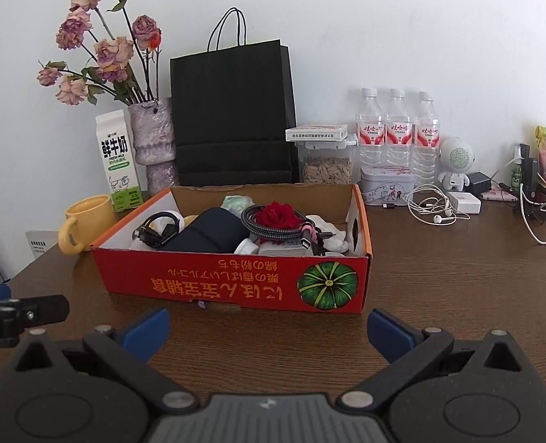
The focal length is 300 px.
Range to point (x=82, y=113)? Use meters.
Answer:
Looks like 0.780 meters.
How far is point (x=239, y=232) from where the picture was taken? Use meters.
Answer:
Roughly 0.410 meters.
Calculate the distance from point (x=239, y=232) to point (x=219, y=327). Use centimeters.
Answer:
Roughly 14.7 centimeters.
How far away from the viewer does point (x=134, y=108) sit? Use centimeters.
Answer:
Estimated at 60.0 centimeters.
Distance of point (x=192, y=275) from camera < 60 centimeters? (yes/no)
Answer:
Yes
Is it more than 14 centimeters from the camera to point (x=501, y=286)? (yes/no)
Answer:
Yes
